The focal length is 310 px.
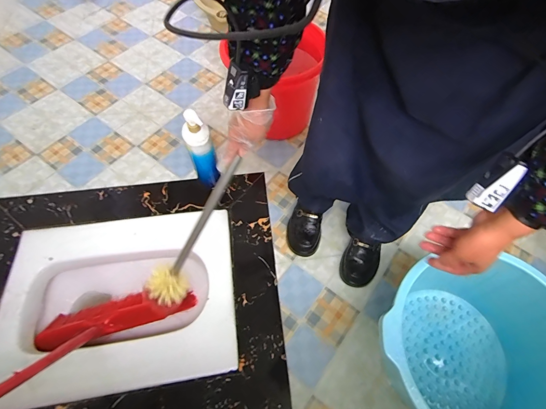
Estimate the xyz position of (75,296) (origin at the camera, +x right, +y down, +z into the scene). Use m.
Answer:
(-0.551, 0.256, 0.935)

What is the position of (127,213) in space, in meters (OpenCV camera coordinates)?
(-0.409, 0.021, 0.920)

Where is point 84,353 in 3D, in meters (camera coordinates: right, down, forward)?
(-0.420, 0.331, 0.752)

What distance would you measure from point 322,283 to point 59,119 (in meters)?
1.013

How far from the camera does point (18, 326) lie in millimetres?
787

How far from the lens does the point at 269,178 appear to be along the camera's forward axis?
3.220 ft

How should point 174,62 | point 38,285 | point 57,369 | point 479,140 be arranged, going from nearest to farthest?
1. point 479,140
2. point 57,369
3. point 38,285
4. point 174,62

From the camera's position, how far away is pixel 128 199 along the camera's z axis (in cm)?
94.0

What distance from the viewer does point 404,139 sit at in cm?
48.4

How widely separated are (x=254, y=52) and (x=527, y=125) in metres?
0.367

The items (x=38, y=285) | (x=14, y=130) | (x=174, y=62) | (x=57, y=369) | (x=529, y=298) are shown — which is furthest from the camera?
(x=174, y=62)

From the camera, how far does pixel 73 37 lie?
4.310 feet

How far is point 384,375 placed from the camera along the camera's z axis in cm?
70.6

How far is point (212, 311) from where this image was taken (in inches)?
31.26

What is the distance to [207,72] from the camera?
3.865 ft

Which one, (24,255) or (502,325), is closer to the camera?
(502,325)

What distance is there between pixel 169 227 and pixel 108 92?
2.021 feet

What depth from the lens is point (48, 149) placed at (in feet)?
3.400

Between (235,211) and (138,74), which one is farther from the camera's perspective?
(138,74)

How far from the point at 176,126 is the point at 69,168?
34.0 cm

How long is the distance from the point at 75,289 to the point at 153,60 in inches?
33.77

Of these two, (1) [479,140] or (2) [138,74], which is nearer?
(1) [479,140]

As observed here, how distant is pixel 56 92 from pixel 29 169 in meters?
0.334
